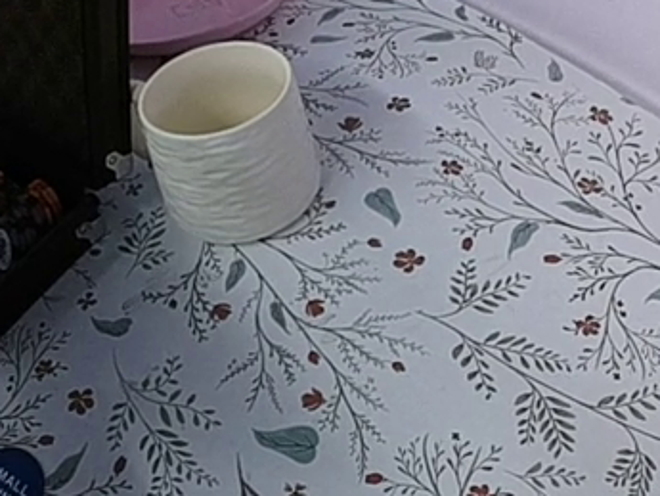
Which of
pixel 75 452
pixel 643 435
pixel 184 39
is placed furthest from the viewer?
pixel 184 39

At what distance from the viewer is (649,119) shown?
1.420 feet

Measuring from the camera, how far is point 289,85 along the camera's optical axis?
34.8 centimetres

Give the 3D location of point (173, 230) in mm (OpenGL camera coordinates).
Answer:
(-99, 12, -406)

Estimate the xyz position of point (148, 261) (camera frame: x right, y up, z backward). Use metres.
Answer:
(-0.112, -0.007, -0.392)

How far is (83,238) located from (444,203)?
0.23m

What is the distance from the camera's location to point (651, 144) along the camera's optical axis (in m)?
0.42

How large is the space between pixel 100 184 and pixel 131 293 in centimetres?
7.3

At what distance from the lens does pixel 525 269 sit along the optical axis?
1.181ft

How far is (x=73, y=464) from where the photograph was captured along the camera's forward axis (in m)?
0.31

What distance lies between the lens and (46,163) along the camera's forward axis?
0.41 m

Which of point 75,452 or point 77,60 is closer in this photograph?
point 75,452

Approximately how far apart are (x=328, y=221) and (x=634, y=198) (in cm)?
19.6

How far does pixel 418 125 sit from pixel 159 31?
0.27 meters

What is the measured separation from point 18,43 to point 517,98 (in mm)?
351

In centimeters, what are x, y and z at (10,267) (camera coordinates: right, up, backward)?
(-19.9, -0.8, -37.4)

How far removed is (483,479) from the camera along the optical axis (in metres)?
0.29

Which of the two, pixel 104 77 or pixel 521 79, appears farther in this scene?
pixel 521 79

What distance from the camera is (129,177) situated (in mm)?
444

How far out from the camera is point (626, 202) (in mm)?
385

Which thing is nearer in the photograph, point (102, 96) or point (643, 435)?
point (643, 435)

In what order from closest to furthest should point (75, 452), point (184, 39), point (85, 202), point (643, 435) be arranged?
point (643, 435) → point (75, 452) → point (85, 202) → point (184, 39)

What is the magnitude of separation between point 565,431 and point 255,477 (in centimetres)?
15.3
